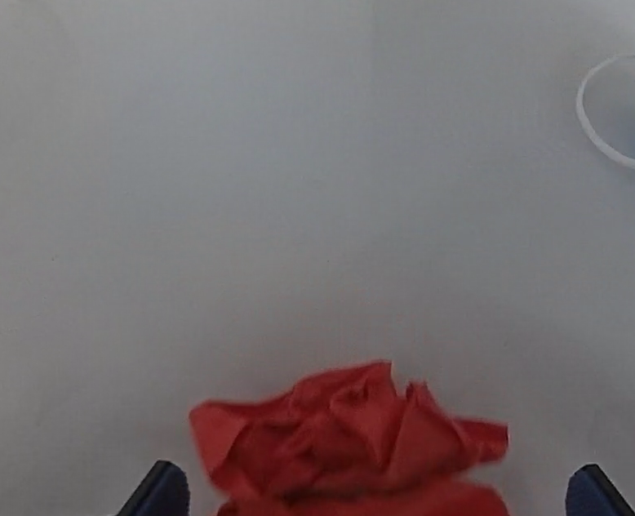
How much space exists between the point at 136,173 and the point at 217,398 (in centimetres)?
8.7

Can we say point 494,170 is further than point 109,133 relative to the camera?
No

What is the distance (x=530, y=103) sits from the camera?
17.3cm

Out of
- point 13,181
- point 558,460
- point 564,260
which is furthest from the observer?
point 13,181

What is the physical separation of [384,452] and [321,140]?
11.3 centimetres

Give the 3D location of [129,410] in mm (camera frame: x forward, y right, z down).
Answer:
(139, -58, 43)

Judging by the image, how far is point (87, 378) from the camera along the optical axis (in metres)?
0.14

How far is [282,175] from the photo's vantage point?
166 millimetres

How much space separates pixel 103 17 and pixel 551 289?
23.7 cm

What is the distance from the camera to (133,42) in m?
0.21

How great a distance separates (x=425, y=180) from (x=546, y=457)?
0.09m

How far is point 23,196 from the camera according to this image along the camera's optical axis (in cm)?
17.6

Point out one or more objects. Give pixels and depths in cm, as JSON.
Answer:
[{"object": "white round table", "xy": [302, 135], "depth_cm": 17.3}, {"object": "crumpled red wrapper", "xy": [351, 491], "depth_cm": 9.0}]

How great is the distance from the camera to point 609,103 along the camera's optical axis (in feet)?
0.57

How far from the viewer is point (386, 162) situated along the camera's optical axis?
0.543 ft

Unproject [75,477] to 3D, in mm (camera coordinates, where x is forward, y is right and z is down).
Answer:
(132, -77, 63)

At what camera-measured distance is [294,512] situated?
0.09 meters

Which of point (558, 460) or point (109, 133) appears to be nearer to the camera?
point (558, 460)
